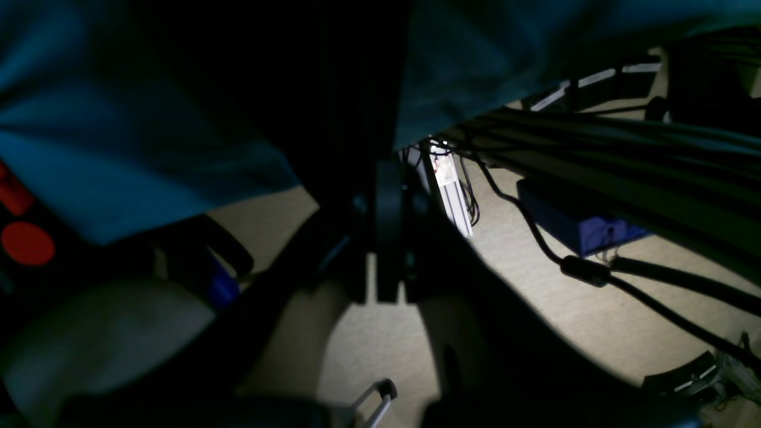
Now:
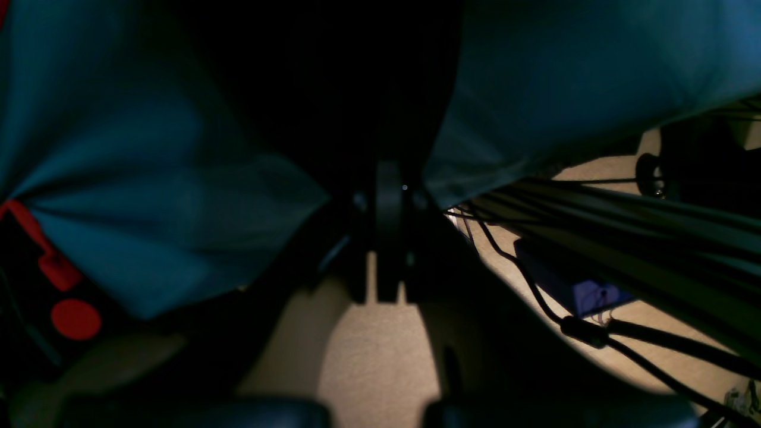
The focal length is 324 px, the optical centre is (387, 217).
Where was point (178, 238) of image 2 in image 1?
[134, 155]
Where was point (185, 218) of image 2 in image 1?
[140, 130]
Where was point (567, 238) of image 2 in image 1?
[576, 171]
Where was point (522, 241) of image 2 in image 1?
[526, 181]
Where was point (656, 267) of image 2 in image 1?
[676, 196]
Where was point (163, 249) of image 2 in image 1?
[118, 167]
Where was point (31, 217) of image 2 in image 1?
out of view
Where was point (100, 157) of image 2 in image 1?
[27, 53]
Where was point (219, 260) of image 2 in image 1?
[185, 180]
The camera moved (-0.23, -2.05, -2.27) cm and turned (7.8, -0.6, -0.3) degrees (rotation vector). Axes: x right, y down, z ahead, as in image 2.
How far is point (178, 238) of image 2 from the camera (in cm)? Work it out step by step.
Same point in image 1: (134, 155)
Lens distortion: small
With the camera's turn undone = (134, 155) rotated by (-7.8, 0.6, 0.3) degrees = (144, 199)
Shift in y = 199 - 238 = -39 px
Pixels from centre = 199 - 217 = -18 px
Depth = (focal length * move down - pixels from centre * move ahead) / shift = (324 * (-2.05) - (-18) * (-2.27)) / (-39) = (-664.2 - 40.86) / (-39) = -705.06 / (-39) = 18.1 cm
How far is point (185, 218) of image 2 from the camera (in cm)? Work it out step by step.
Same point in image 1: (140, 130)
Lens distortion: small
With the camera's turn undone = (140, 130) rotated by (-7.8, 0.6, 0.3) degrees = (152, 175)
Shift in y = 175 - 218 = -43 px
Pixels from centre = 175 - 217 = -42 px
Depth = (focal length * move down - pixels from centre * move ahead) / shift = (324 * (-2.05) - (-42) * (-2.27)) / (-43) = (-664.2 - 95.34) / (-43) = -759.54 / (-43) = 17.7 cm
